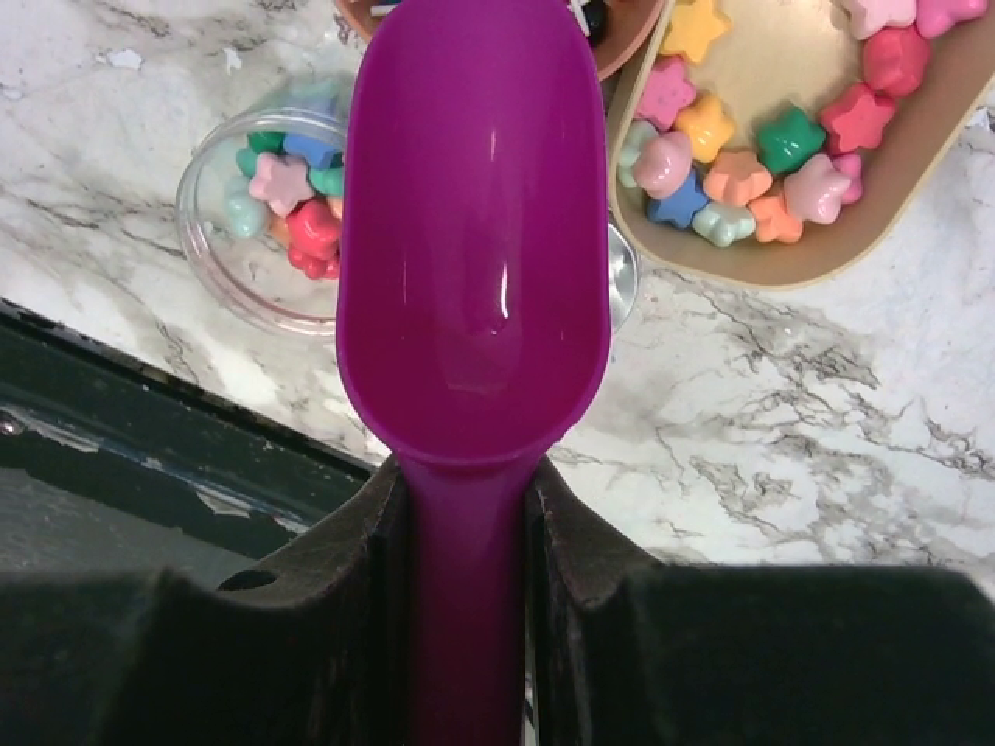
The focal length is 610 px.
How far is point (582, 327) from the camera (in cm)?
13.3
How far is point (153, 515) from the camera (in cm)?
41.3
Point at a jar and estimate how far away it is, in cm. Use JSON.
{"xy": [246, 272], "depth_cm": 28.8}
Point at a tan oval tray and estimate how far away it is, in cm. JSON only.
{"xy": [796, 55], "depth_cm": 21.0}
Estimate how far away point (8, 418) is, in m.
0.359
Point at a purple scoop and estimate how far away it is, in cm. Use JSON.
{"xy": [474, 327], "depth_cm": 14.5}
